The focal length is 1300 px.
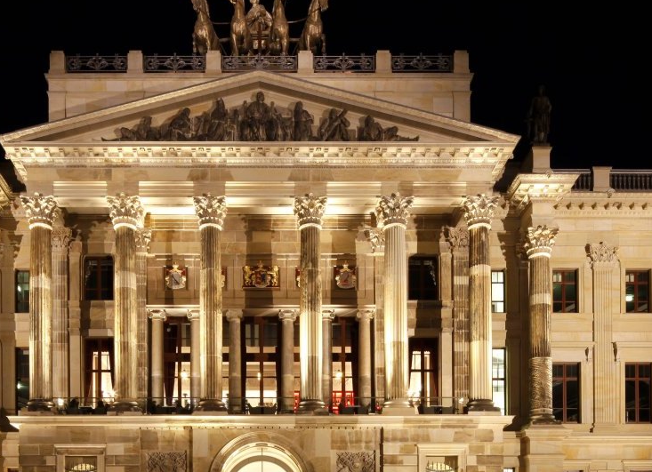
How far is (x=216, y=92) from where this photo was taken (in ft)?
198

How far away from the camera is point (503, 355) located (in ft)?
216

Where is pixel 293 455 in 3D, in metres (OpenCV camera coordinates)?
(-1.45, 9.99, 58.72)

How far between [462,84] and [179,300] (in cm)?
1758

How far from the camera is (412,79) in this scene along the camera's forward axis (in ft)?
211

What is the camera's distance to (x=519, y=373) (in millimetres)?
65487

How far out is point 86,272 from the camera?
212 ft

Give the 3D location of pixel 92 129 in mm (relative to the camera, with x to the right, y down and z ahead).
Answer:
(-10877, -4991, 60286)

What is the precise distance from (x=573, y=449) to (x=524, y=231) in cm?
1112

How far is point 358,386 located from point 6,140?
20742 mm

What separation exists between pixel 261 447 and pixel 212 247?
9.54 meters

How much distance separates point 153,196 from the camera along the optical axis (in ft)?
200

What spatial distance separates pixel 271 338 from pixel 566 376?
1508cm

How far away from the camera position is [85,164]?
60.5m

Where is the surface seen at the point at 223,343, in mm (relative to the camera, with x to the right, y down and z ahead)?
(-5073, 5340, 64123)

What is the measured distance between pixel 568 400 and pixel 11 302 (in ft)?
94.0

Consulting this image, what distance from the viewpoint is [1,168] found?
6635 centimetres

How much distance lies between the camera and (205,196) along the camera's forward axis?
60.2m
